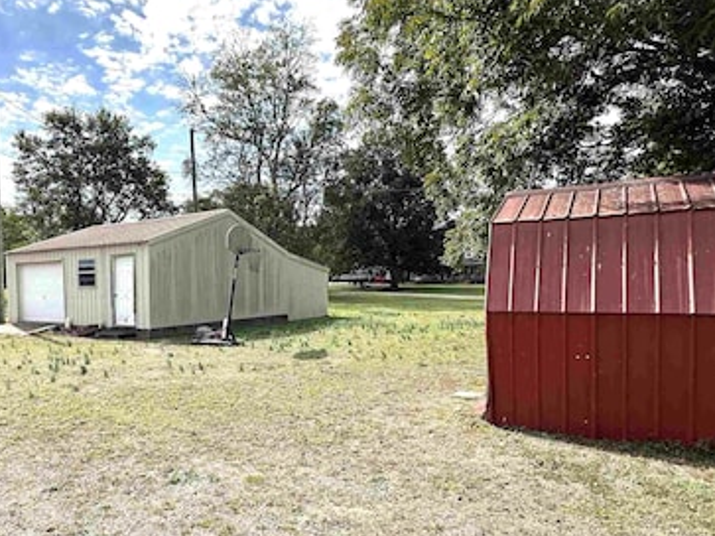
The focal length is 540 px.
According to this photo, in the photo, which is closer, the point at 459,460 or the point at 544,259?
the point at 459,460

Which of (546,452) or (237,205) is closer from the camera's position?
(546,452)

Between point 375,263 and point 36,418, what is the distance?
31.5 meters

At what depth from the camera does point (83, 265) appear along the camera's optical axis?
41.6 ft

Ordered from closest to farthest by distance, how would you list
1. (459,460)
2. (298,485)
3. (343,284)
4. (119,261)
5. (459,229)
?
(298,485)
(459,460)
(459,229)
(119,261)
(343,284)

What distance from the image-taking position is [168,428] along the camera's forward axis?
4.91 metres

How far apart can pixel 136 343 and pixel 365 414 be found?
6.97 m

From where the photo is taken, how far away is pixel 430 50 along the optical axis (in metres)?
6.70

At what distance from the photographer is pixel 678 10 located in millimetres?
6006

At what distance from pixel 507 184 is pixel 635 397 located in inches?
198

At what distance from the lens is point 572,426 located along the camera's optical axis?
5215 millimetres

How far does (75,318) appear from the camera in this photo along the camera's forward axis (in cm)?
1279

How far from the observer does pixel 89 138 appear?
30.9 m

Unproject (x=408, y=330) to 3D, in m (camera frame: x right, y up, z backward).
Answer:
(1.11, -1.55, -13.38)

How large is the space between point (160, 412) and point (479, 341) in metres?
7.32

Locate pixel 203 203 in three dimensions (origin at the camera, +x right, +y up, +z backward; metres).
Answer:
(-8.93, 3.60, -29.62)

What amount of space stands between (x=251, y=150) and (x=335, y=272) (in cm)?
1243

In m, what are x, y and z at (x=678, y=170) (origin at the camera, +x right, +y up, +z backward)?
(4.77, 1.45, -9.25)

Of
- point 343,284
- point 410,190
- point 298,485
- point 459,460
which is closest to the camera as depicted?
point 298,485

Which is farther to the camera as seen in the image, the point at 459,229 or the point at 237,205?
the point at 237,205

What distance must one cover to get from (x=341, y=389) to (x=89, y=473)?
3620mm

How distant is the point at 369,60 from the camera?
8870 mm

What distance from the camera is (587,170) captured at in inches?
378
